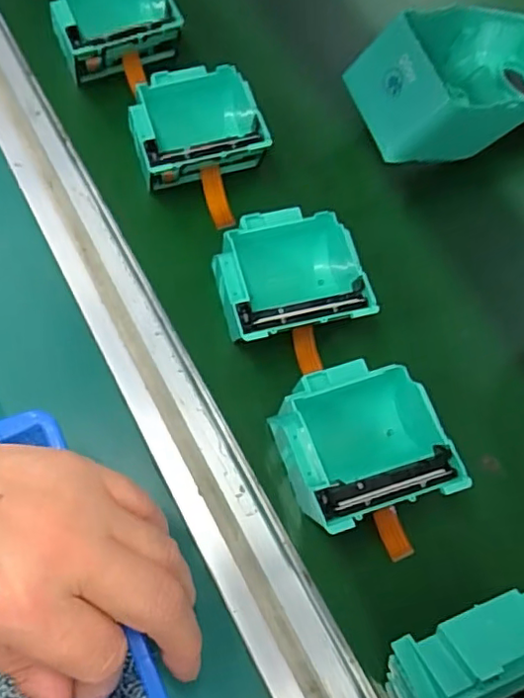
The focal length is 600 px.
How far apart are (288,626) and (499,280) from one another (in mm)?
245

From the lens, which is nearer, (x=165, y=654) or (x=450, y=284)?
(x=165, y=654)

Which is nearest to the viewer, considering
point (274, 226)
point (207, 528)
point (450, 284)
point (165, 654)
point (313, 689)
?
point (165, 654)

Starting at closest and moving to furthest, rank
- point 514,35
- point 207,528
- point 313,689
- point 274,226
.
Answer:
point 313,689, point 207,528, point 274,226, point 514,35

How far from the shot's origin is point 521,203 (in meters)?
0.417

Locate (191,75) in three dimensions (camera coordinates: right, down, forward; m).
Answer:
(-0.045, -0.166, 0.394)

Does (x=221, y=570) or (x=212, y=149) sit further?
(x=212, y=149)

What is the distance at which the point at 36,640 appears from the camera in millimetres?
184

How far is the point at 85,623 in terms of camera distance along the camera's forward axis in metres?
0.195

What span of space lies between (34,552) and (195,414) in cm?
14.1

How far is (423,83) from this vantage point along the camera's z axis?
380 millimetres

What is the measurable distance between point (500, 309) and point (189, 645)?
0.271m

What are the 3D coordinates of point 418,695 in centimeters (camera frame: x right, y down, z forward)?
(6.4, 14.0, 23.2)

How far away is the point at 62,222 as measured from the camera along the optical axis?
1.203 ft

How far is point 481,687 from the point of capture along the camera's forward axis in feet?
0.733

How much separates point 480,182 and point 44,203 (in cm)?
27.8

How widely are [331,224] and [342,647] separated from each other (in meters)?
0.222

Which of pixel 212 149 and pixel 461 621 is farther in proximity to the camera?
pixel 212 149

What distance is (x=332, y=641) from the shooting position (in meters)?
0.279

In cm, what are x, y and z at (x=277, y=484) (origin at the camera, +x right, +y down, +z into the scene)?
(0.8, 7.4, 32.0)

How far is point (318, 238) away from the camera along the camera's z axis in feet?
1.152

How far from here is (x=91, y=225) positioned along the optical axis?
37.0 cm

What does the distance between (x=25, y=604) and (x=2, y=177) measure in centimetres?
34.2
